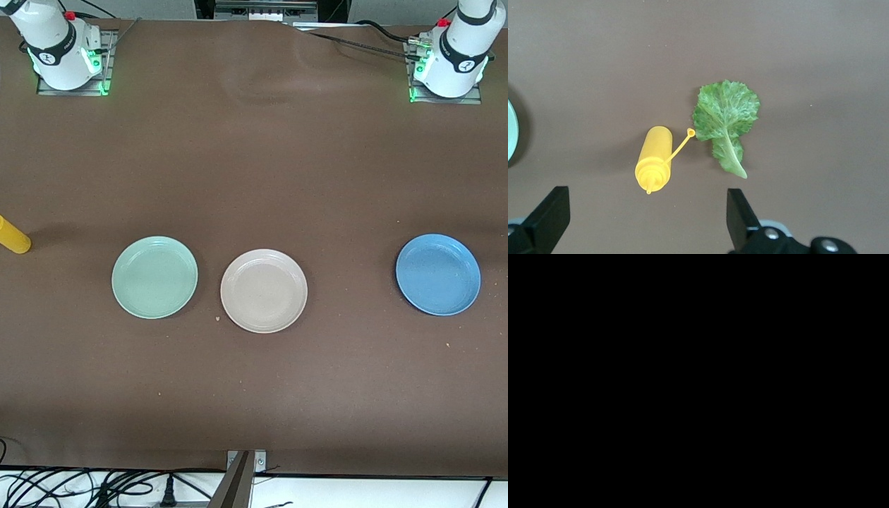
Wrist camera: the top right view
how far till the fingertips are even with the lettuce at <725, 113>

297 millimeters

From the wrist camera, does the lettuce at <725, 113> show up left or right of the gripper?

Right

